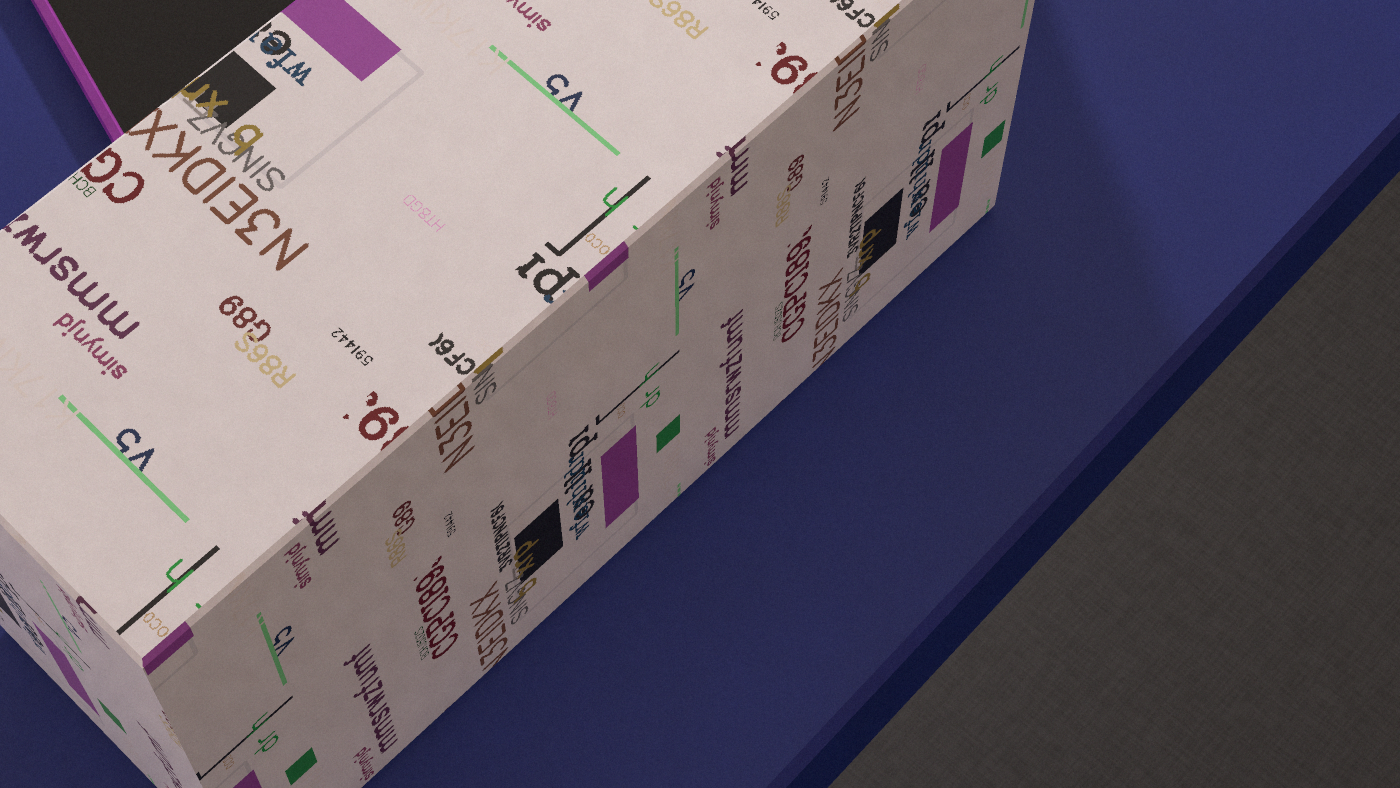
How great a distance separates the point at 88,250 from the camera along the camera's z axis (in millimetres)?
356

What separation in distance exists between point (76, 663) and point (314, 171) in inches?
3.23

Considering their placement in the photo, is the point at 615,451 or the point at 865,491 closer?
the point at 615,451

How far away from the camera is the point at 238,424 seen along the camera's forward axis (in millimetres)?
344

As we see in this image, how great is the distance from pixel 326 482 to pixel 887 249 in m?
0.133

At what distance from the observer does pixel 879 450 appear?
1.469 feet

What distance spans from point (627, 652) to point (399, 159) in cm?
10.5

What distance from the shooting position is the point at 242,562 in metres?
0.335

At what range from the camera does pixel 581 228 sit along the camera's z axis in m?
0.357

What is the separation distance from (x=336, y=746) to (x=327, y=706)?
16mm

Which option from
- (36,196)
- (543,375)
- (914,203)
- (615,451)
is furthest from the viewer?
(36,196)

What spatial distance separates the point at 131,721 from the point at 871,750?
0.784 metres

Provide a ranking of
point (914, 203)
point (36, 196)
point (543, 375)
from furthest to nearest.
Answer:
1. point (36, 196)
2. point (914, 203)
3. point (543, 375)

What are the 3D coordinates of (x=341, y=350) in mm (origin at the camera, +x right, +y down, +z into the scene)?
(-47, -6, 349)

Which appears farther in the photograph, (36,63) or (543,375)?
(36,63)

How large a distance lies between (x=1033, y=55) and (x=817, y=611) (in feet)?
0.386

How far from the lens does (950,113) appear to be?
419 mm

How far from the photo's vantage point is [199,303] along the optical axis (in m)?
0.352

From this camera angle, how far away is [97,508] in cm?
33.8

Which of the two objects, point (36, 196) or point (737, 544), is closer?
point (737, 544)

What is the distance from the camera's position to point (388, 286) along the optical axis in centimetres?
35.3

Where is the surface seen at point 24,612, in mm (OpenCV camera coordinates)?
(-100, 32, 390)

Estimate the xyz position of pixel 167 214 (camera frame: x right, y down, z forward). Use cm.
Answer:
(-7.2, -2.4, 35.8)
